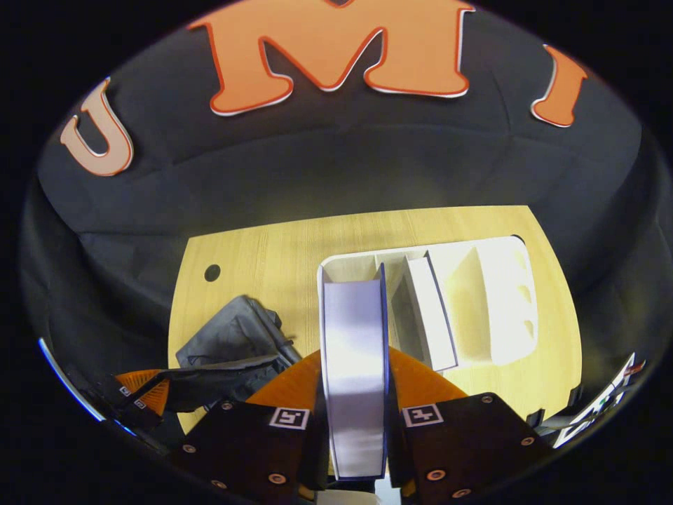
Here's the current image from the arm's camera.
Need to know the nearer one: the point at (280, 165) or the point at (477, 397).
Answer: the point at (477, 397)
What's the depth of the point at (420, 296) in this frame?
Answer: 238 mm
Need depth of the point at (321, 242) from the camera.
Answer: 565 mm
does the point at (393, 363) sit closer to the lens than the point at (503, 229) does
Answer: yes
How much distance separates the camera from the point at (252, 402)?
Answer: 72 mm
